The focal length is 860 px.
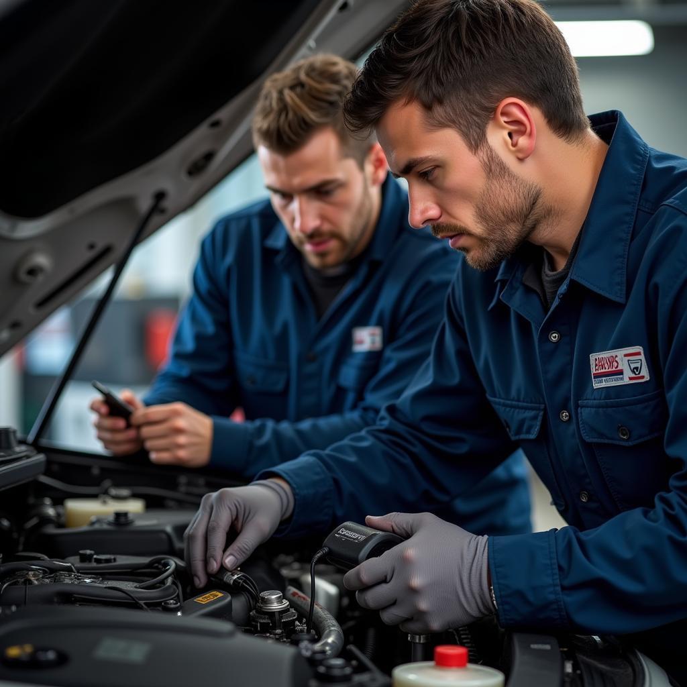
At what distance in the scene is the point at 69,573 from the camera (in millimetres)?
1048

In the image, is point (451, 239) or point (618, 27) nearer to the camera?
point (451, 239)

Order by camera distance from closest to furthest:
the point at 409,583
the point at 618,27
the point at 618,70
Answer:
the point at 409,583
the point at 618,27
the point at 618,70

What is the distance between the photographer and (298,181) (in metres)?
1.66

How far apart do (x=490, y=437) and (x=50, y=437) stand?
5.01 meters

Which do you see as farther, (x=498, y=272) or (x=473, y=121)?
(x=498, y=272)

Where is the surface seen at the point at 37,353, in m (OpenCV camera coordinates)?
(-2.14, 0.07, 6.05)

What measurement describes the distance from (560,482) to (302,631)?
0.44 m

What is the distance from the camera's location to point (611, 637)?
1.03 m

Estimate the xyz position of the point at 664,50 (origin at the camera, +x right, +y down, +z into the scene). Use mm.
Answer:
(2175, -1984, 5855)

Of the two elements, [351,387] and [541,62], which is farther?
[351,387]

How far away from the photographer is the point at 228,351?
1.94 metres

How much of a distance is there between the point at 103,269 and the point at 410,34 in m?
0.94

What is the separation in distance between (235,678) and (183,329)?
1.34m

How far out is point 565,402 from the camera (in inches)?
45.9

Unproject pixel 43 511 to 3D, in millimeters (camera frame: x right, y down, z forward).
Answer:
(-505, 282, 1452)

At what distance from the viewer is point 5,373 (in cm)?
589

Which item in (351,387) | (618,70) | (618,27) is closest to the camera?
(351,387)

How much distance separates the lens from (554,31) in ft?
3.79

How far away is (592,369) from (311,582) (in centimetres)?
45

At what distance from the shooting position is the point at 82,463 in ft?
5.55

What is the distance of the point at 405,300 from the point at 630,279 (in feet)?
2.22

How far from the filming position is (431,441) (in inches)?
53.8
